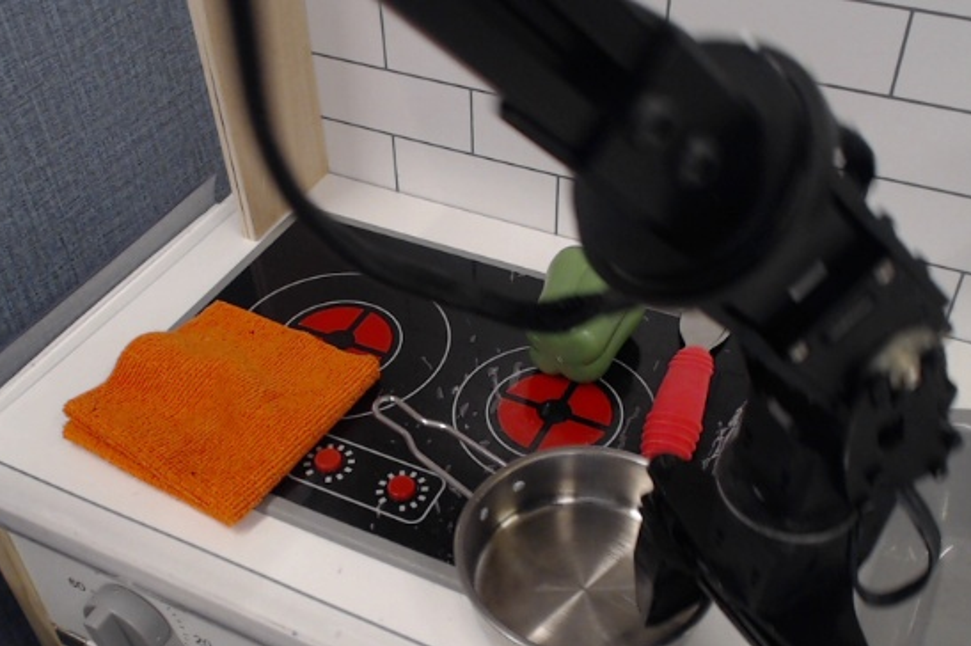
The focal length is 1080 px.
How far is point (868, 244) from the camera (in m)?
0.213
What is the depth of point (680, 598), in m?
0.391
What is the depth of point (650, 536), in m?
0.363
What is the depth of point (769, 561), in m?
0.305
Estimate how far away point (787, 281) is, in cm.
21.2
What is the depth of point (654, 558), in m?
0.367
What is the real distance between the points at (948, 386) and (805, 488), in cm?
4.5
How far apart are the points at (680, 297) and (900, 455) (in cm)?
11.1
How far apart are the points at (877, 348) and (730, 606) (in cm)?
14.1
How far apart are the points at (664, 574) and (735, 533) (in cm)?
5.6
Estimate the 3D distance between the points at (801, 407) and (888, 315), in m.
0.050
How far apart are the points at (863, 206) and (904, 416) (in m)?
0.068
